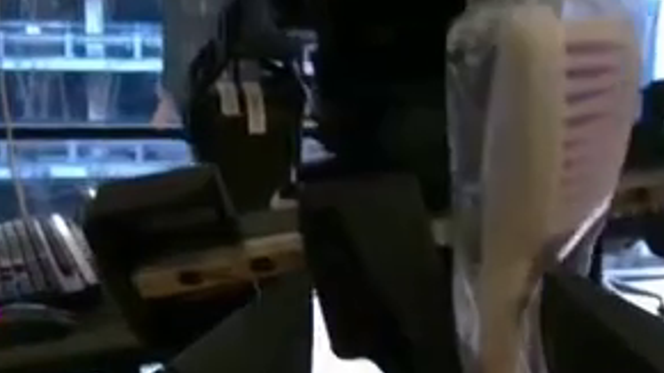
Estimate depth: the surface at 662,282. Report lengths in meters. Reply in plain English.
The camera is 3.93 metres from the surface at 662,282.
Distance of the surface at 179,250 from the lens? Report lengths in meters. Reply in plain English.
The surface at 179,250 sits about 0.20 metres away.
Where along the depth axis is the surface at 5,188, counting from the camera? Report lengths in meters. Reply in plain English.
3.54 metres from the camera.
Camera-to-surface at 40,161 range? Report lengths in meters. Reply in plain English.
Estimated at 3.55 metres.
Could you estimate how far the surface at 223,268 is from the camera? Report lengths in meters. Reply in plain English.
0.21 metres or so.
